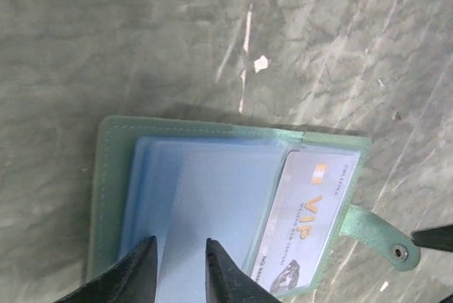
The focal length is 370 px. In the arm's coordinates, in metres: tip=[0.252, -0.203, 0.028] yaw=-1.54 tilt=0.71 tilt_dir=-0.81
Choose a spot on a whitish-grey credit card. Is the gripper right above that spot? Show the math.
Whitish-grey credit card: pixel (317, 173)
Spot straight below the gripper: (168, 233)
Offset right in the picture ≈ 0.089 m
Offset up in the picture ≈ 0.010 m
Picture right, in the arm's axes = (cos(yaw), sin(yaw)) = (cos(-1.54), sin(-1.54)) = (0.031, -1.000)
Picture up, in the arm's axes = (-sin(yaw), cos(yaw)) = (1.000, 0.031)
Move = offset right × picture right + offset up × picture up = 0.089 × (0.031, -1.000) + 0.010 × (1.000, 0.031) = (0.013, -0.089) m
New position = tip + move = (0.252, -0.203) + (0.013, -0.089) = (0.265, -0.292) m
Distance to move = √(0.013² + (-0.089)²) = 0.090 m
Lined up (within 0.02 m)? 0.090 ≥ 0.02, so no
